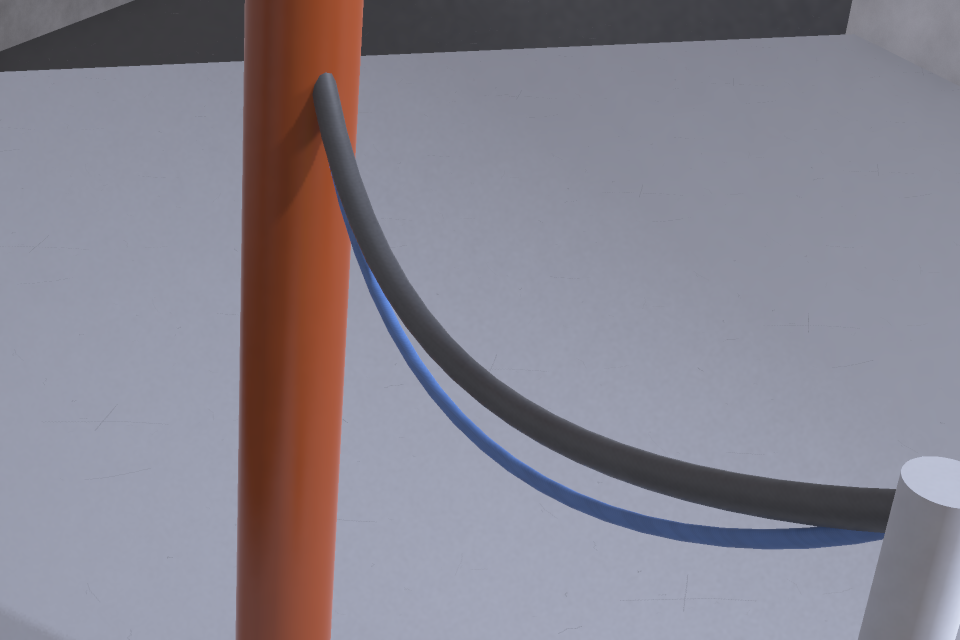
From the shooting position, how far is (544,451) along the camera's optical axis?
25.98 inches

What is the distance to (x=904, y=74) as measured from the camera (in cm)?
123.0

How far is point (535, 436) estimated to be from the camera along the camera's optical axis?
28.6cm

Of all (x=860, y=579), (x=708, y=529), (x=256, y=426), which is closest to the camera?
(x=708, y=529)

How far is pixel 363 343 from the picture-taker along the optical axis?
0.735 metres

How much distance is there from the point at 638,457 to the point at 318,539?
17.9 cm

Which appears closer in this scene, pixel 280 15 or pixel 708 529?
pixel 708 529

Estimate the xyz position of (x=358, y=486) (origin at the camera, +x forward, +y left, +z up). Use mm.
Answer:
(623, 51, -70)

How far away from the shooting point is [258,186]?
1.206 feet

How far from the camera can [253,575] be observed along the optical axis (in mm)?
421

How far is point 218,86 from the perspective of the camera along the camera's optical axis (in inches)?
41.56

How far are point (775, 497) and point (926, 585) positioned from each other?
0.106ft

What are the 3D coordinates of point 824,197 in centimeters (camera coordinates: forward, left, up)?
(96.5, -22.4, 7.9)

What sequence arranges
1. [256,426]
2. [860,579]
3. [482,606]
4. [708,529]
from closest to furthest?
[708,529]
[256,426]
[482,606]
[860,579]

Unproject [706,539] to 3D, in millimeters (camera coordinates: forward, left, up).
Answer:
(245, -37, -36)

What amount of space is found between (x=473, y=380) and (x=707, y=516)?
0.341 metres

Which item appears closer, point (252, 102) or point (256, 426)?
point (252, 102)

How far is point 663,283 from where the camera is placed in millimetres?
827

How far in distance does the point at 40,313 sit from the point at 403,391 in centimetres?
18.8

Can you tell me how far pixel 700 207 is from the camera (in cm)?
93.1

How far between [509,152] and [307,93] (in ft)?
2.100

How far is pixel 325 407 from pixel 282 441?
0.015 meters

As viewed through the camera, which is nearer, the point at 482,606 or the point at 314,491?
the point at 314,491
